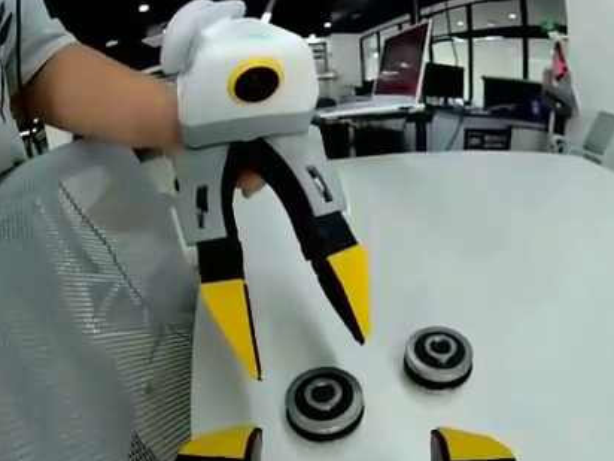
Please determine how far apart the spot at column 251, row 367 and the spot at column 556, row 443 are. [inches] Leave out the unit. 6.9
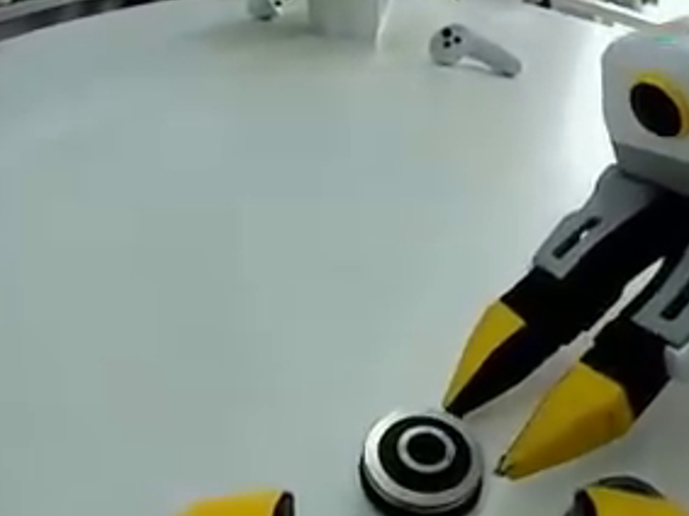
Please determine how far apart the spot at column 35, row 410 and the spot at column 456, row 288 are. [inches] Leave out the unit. 8.5
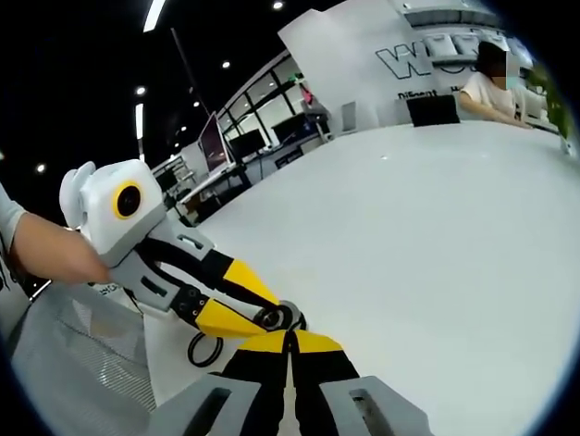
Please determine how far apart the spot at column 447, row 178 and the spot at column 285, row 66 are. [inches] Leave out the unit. 146.7
